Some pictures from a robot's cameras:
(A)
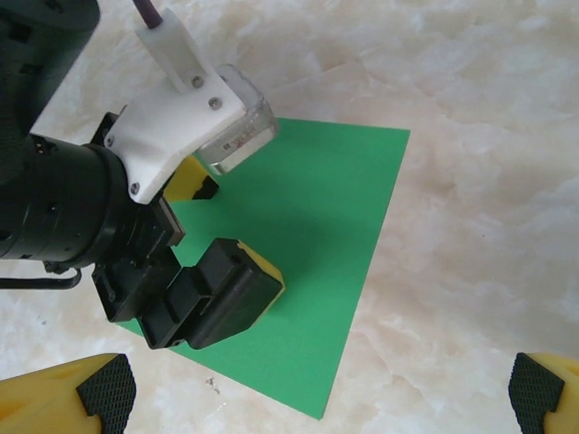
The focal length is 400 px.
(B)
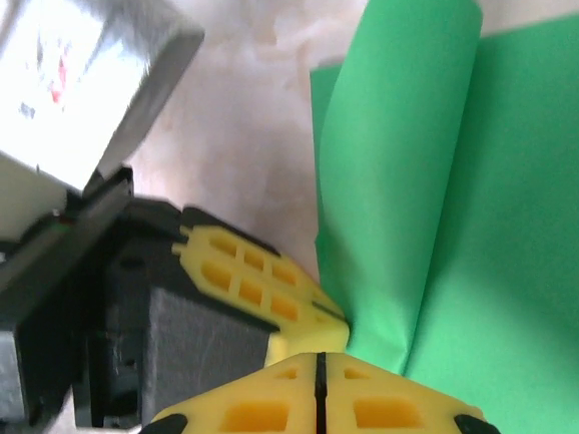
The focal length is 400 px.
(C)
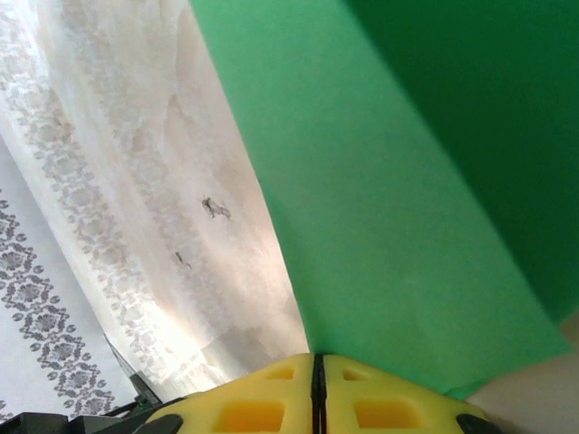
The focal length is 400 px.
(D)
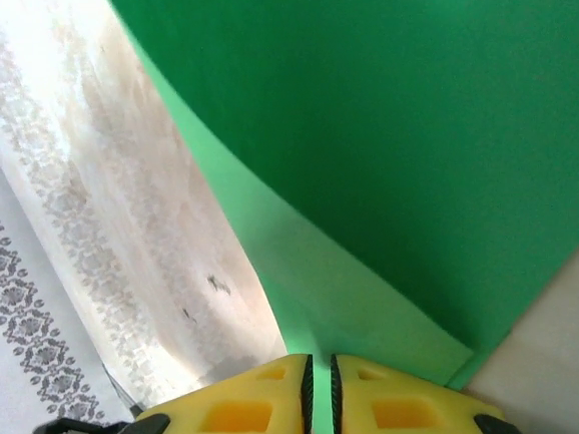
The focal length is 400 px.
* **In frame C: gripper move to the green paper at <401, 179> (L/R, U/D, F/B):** 1.1 centimeters to the right, then 5.3 centimeters up, then 1.4 centimeters back
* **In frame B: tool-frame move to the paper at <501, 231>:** 4.7 centimeters to the right, then 2.5 centimeters up, then 2.4 centimeters forward
